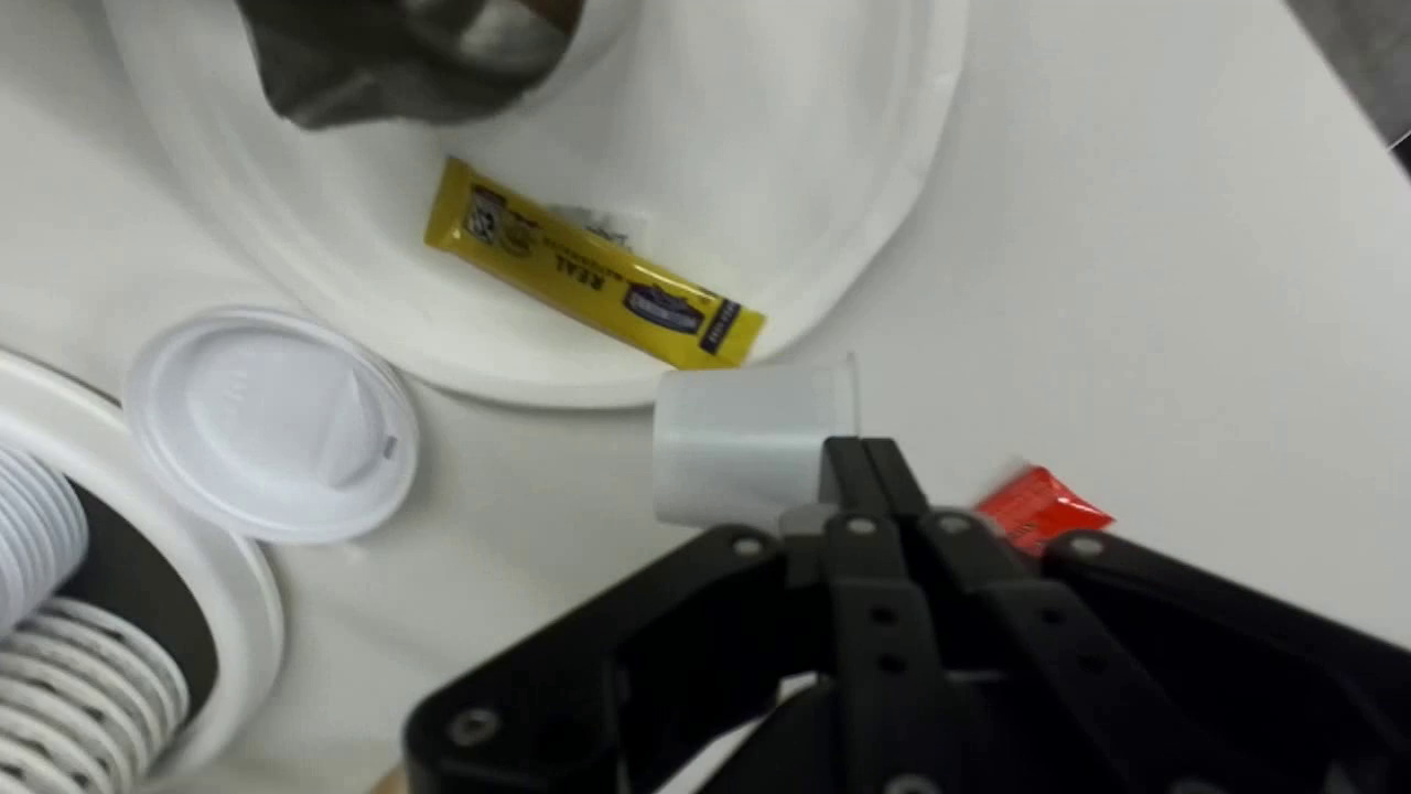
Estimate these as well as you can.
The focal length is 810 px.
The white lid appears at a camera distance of 283mm.
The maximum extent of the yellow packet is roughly 108mm.
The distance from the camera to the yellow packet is 253mm.
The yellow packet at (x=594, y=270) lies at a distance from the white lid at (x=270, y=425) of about 131mm.
